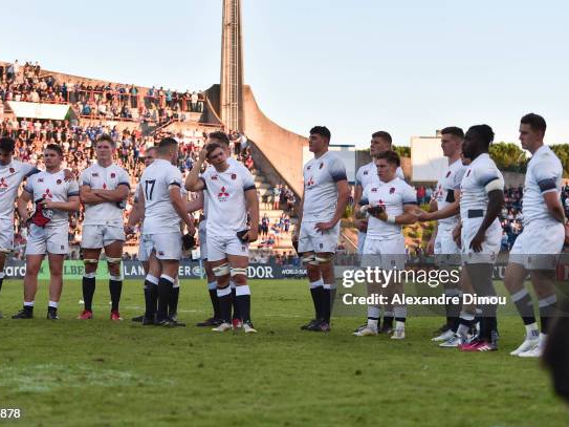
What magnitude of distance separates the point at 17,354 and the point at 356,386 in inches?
150

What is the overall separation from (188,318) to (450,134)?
226 inches

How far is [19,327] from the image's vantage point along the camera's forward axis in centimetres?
1307

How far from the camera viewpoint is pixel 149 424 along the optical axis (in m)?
6.06

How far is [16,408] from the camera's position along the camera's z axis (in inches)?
258

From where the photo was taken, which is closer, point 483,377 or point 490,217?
point 483,377

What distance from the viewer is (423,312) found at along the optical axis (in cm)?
1594

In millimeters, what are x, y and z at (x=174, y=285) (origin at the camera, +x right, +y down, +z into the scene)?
(-1578, 1037, 14435)

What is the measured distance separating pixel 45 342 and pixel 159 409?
191 inches

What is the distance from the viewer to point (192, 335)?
12408mm

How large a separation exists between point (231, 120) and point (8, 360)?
54.6 meters

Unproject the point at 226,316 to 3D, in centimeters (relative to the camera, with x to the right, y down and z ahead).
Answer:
(-75, 134, 1318)

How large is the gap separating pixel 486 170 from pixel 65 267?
31401 millimetres

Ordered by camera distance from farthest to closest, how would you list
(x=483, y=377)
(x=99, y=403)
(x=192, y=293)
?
1. (x=192, y=293)
2. (x=483, y=377)
3. (x=99, y=403)

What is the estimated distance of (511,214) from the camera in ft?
172

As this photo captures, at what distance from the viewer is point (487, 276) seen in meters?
11.4

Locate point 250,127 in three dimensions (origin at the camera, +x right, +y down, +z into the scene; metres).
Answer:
(-2.16, -5.53, 64.86)

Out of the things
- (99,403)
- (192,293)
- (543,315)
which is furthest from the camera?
(192,293)

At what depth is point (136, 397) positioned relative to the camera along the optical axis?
717 cm

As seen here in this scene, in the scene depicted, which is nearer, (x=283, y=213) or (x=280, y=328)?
(x=280, y=328)

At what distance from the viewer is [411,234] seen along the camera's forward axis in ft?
195

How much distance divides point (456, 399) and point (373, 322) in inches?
223

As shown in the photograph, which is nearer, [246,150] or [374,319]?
[374,319]
